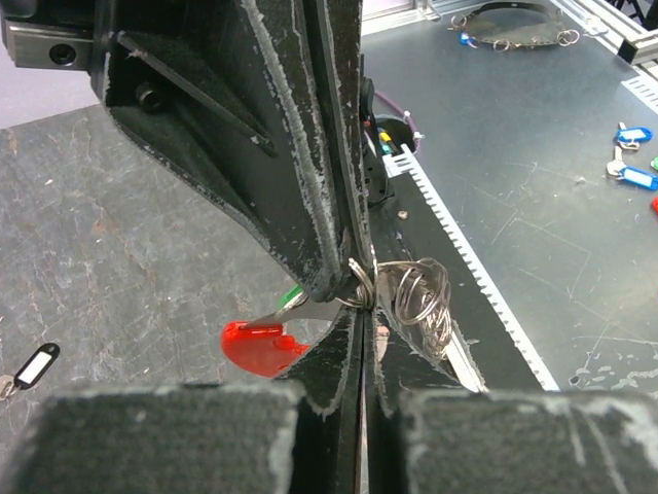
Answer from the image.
Query: How far off is the black key at (35, 365) from whoever took this picture? Use a full sentence.
Result: Along the camera's viewing axis, the black key at (35, 365) is 46.3 cm out.
Query: Report the depth value at the desk at (133, 206). Use a full sentence.
Result: In camera coordinates, the desk at (133, 206) has a depth of 57.8 cm.
Query: Okay, pixel (509, 66) versus pixel (518, 188): which one's closer to the camera? Use a full sentence.
Result: Between pixel (509, 66) and pixel (518, 188), the one more in the foreground is pixel (518, 188).
Query: Is the distance from the camera to pixel (628, 59) smaller than the distance from the camera to pixel (393, 212)?
Result: no
Query: Which of pixel (401, 26) and pixel (156, 397) is the camera farther from? Use a full sentence.
Result: Seen from the camera, of pixel (401, 26) and pixel (156, 397) the further one is pixel (401, 26).
Query: For this image, determine the depth of pixel (391, 216). Use a full sentence.
Result: The distance between the lens and pixel (391, 216) is 51.6 cm.
